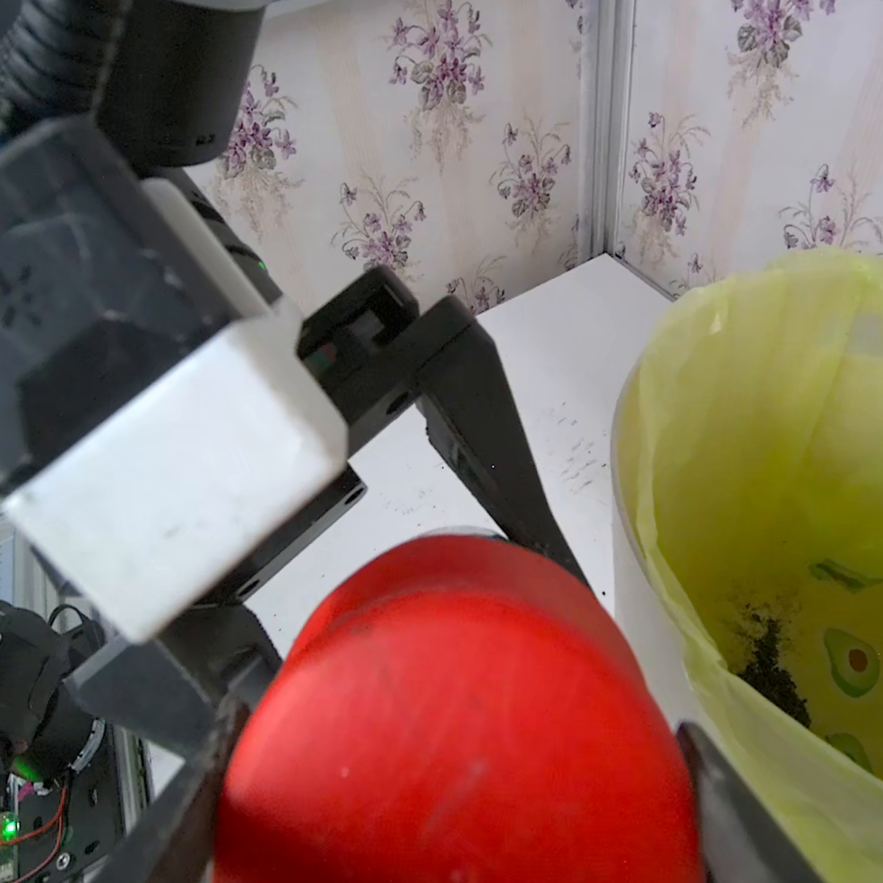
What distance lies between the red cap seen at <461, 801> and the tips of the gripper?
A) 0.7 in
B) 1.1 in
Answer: B)
